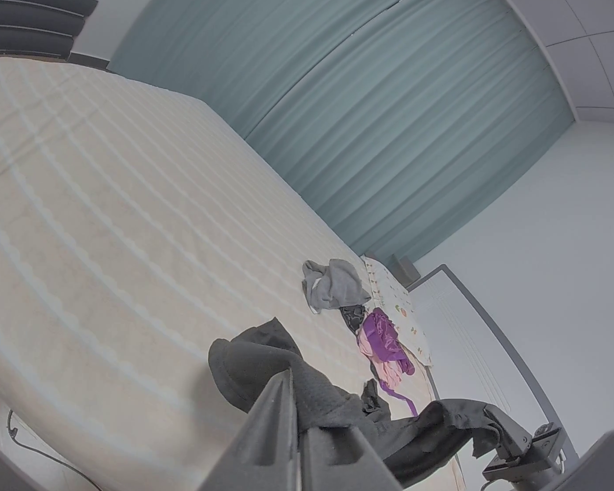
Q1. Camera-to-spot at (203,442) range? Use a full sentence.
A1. From the viewpoint of this photo, the spot at (203,442) is 20 cm away.

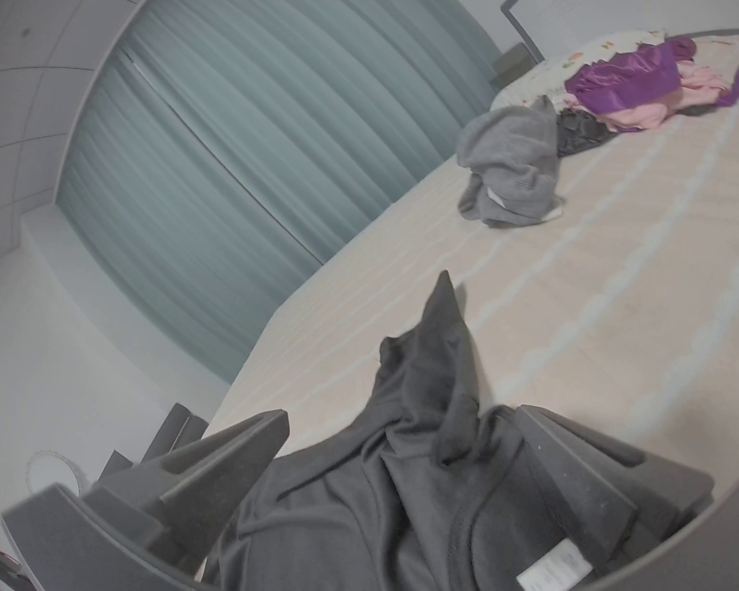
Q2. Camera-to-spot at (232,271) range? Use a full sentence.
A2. From the viewpoint of this photo, the spot at (232,271) is 166 cm away.

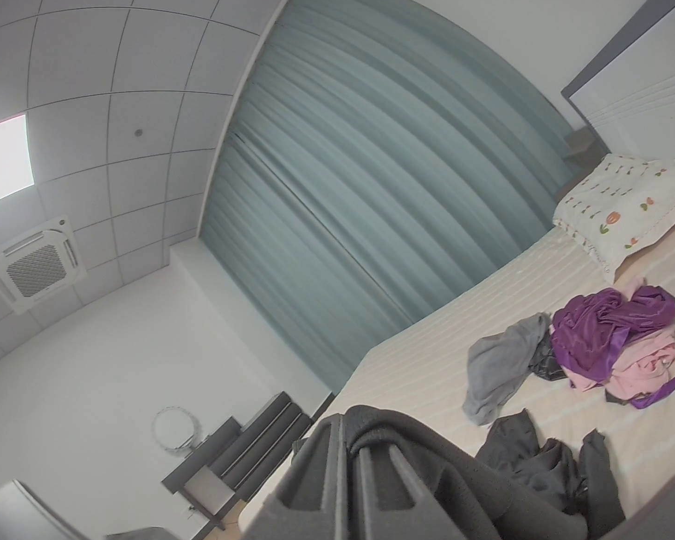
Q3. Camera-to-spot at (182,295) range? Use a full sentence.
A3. From the viewpoint of this photo, the spot at (182,295) is 293 cm away.

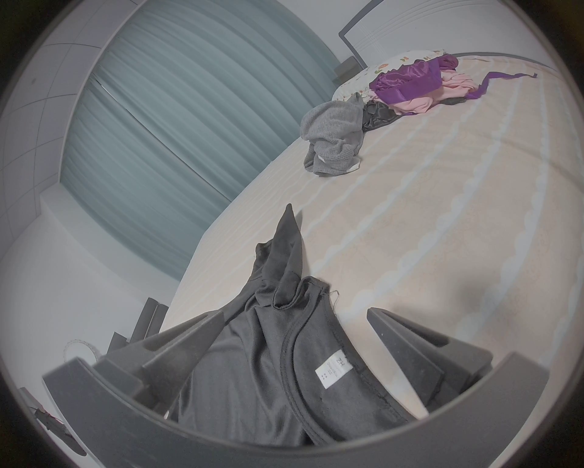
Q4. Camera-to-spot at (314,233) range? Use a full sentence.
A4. From the viewpoint of this photo, the spot at (314,233) is 25 cm away.

